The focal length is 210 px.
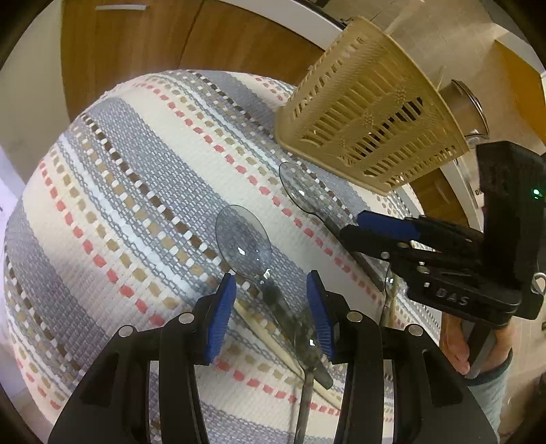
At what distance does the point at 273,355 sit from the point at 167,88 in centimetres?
24.8

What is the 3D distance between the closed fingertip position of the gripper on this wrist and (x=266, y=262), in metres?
0.02

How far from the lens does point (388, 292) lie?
205mm

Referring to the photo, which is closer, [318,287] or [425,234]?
[318,287]

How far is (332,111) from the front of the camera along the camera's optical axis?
0.15m

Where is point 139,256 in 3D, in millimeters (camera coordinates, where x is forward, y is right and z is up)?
(110, -83, -19)

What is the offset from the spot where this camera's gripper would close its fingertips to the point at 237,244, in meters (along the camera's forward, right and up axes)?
(0.014, -0.024, 0.022)

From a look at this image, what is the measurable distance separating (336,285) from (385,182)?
0.15 meters

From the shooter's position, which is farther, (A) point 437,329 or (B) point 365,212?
(A) point 437,329

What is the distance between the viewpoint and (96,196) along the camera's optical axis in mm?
104

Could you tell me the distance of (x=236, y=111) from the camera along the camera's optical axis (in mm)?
184

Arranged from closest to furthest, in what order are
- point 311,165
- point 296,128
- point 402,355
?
1. point 402,355
2. point 296,128
3. point 311,165

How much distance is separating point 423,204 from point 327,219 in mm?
633

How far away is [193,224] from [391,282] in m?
0.22

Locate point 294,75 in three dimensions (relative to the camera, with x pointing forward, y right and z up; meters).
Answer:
(0.315, 0.040, 0.277)

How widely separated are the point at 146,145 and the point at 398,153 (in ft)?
0.77

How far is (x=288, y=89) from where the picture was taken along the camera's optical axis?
239 mm

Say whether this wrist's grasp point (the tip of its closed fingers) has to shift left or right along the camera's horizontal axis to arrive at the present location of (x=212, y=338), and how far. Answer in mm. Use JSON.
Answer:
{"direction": "left", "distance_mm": 23}

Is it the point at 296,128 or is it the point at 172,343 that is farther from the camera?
the point at 296,128

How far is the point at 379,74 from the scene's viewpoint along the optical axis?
0.352 ft

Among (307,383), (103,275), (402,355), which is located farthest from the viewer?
(307,383)

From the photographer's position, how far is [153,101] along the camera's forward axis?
0.14m

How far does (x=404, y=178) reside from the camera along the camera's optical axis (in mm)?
224

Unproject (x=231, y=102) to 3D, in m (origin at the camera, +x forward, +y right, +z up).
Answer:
(0.185, -0.042, 0.126)

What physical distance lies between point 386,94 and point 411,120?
37mm

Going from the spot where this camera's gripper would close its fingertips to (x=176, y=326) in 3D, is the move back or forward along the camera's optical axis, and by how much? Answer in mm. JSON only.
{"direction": "back", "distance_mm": 60}

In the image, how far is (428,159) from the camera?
0.18 metres
